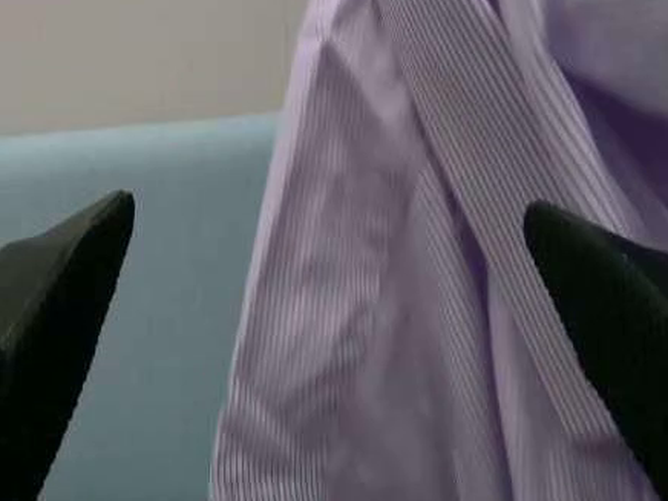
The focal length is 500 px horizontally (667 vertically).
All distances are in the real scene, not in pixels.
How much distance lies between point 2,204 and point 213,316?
27.6 cm

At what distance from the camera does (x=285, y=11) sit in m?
0.74

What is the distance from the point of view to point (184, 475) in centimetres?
65.7

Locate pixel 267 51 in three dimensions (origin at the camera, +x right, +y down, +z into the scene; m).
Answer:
(-0.102, -0.227, 0.737)

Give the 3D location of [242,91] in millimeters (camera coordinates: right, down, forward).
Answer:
(-139, -181, 736)

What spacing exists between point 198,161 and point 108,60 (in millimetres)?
219

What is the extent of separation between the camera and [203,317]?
2.068 ft

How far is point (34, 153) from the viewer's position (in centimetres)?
57.2

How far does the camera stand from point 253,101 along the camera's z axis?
74.2 centimetres

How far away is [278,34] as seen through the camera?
0.74m

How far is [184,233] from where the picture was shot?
60.9 cm

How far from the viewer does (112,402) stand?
62.4 centimetres

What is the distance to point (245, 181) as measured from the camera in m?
0.61

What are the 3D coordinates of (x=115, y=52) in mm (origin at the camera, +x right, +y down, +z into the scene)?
(-318, -216, 685)

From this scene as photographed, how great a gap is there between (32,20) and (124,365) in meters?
0.39
